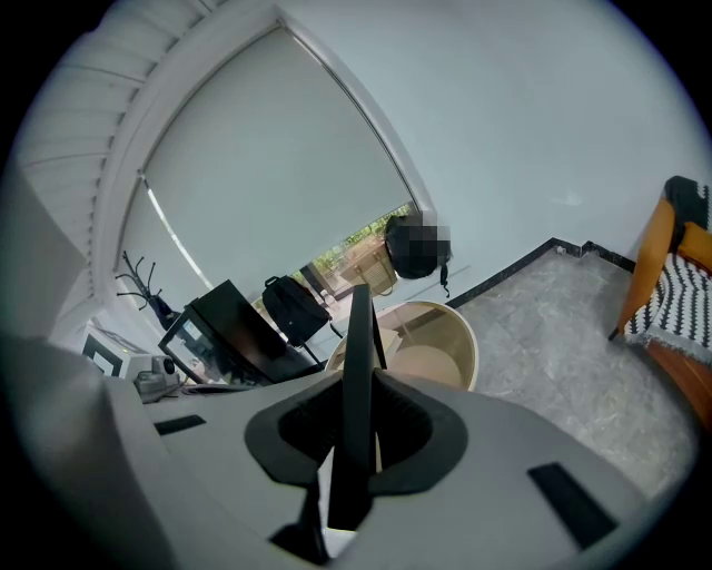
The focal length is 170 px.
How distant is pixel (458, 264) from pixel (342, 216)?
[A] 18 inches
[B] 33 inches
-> B
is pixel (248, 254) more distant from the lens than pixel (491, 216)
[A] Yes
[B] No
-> A
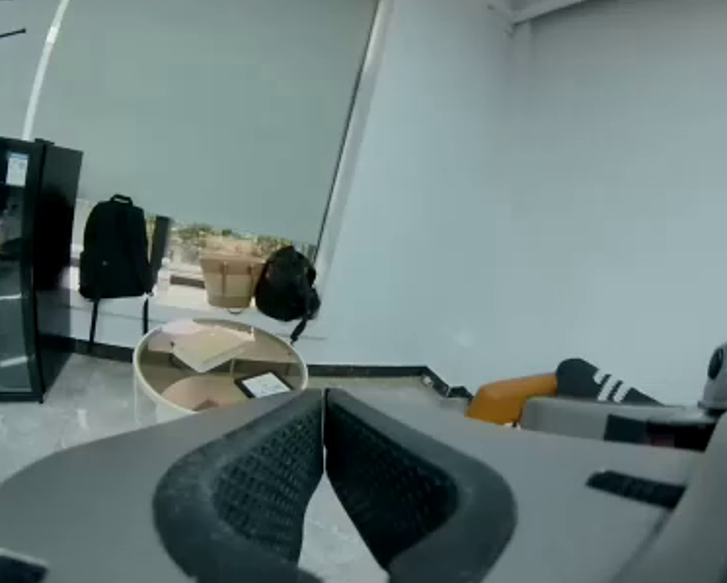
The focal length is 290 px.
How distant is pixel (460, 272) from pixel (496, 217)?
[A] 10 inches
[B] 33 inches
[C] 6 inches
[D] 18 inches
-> D
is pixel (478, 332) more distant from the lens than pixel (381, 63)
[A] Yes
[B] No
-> A
